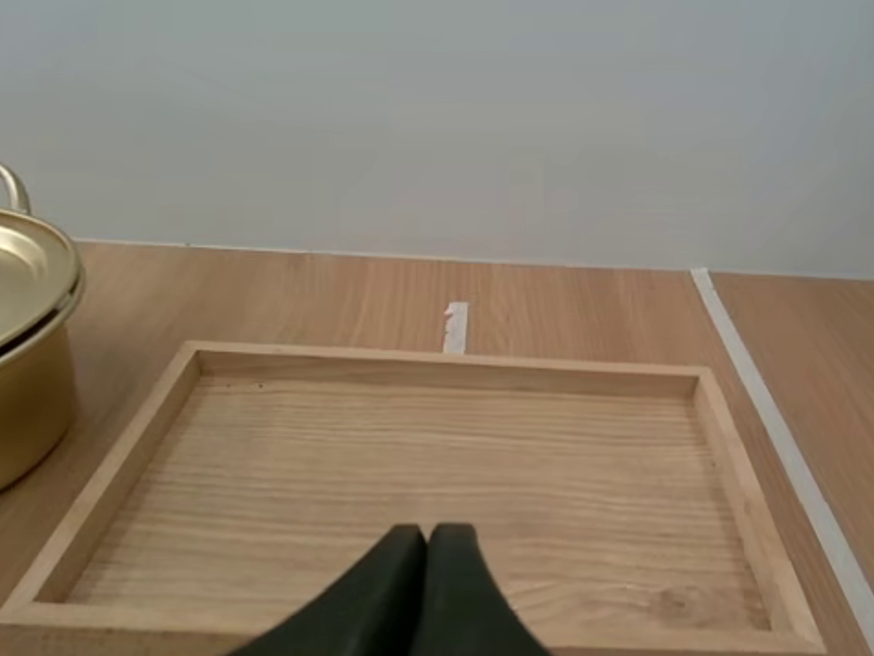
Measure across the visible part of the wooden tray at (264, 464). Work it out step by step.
Real span: about 26.0 cm
Edge pixels: (74, 504), (775, 529)
Span in the image = sqrt((775 - 74)^2 + (529 - 504)^2) = 701 px
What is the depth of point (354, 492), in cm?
29.0
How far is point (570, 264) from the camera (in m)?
0.488
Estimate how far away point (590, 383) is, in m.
0.349
